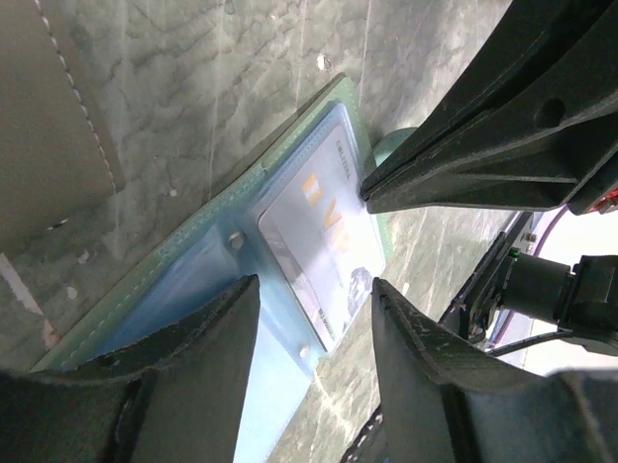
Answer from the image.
Relative to the camera, the surface at x=248, y=405 sits at a depth of 6.2 inches.
Looking through the camera, the surface at x=289, y=282 is about 6.3 inches away.
The actual distance between the surface at x=119, y=323 and the surface at x=473, y=238 is close to 12.4 inches.
The scene depth at the surface at x=304, y=383 is 7.3 inches.
